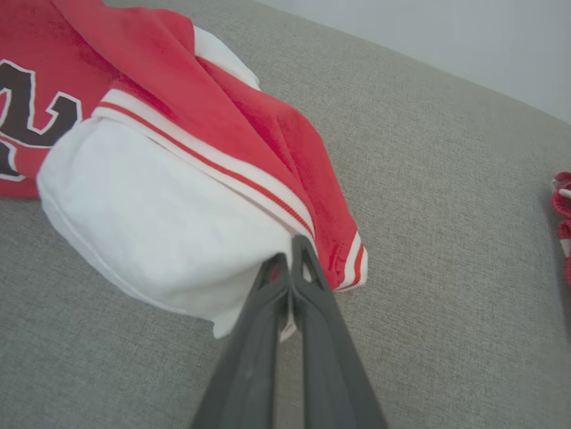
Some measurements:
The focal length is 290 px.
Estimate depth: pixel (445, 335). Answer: 16.2 cm
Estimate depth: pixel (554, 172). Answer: 26.5 cm
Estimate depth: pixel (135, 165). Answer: 12.5 cm
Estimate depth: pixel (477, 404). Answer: 14.5 cm
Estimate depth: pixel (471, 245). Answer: 19.7 cm
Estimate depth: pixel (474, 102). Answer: 30.8 cm
